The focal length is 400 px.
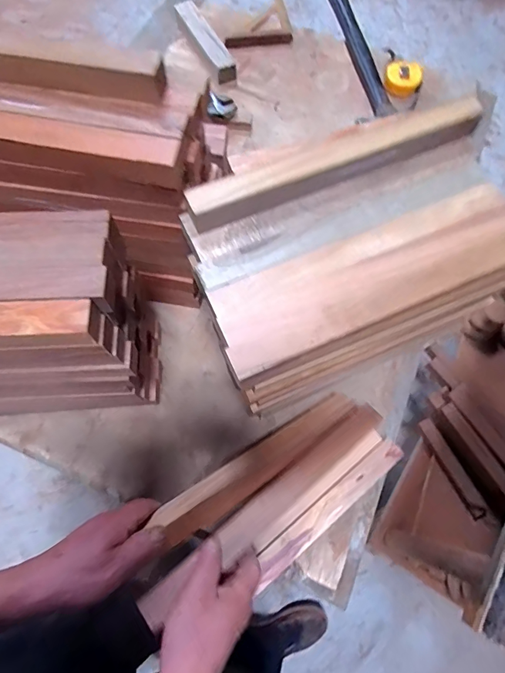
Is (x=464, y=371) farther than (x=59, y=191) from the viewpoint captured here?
Yes

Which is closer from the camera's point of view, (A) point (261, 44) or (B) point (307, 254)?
(B) point (307, 254)

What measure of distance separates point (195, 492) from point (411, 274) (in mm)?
324

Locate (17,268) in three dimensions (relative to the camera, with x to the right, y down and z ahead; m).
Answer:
(-0.201, -0.058, 0.340)

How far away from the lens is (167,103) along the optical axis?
1.216ft

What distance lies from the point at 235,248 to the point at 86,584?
1.100 feet

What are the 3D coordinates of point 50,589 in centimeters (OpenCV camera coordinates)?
(-17.5, 21.8, 34.4)

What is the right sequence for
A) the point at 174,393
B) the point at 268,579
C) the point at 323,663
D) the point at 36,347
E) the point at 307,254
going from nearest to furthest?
1. the point at 36,347
2. the point at 307,254
3. the point at 268,579
4. the point at 174,393
5. the point at 323,663

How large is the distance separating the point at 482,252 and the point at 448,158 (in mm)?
119

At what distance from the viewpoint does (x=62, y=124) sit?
1.187 ft

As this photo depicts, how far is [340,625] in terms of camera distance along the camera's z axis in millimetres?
1064

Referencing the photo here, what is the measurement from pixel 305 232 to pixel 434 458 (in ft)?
2.89

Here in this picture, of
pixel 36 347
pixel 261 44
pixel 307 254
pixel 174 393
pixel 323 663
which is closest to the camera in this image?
pixel 36 347

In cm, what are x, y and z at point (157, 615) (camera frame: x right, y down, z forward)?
(-8.8, 25.9, 37.1)

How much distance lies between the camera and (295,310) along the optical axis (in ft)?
1.19

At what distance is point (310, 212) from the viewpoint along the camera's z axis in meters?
0.41

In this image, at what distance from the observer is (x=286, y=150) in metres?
0.75

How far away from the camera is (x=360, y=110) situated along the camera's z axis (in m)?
0.77

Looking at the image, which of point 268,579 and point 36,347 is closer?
point 36,347

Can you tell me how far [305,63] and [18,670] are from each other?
1.02m

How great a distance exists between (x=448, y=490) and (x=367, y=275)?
863 mm

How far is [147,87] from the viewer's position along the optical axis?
0.36 metres

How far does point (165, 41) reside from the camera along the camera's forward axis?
85.1cm
